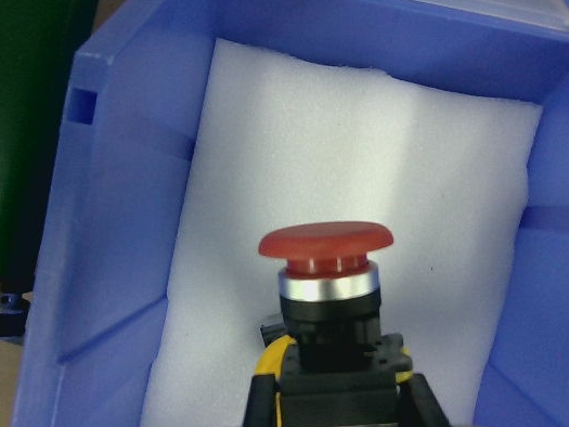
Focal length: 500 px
> At what distance from the camera does the red button located at <325, 242> appear (m)? Just the number.
0.144
> Between the surface at <155, 190> and the red button located at <325, 242>, what's the distance (m)? Just the number.
0.095
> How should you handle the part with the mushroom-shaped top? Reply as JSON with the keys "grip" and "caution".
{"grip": "hold it firmly by the body below the cap", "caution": "avoid pressing down on the cap"}
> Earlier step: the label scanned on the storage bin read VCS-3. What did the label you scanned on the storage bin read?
It read VCS-3.
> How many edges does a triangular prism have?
A triangular prism has nine edges.
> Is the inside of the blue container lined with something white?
Yes, a white, foam-like sheet covers its bottom.
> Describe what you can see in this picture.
A red mushroom-shaped push button with a silver ring and black body is seen above a blue plastic bin lined with white foam-like material.
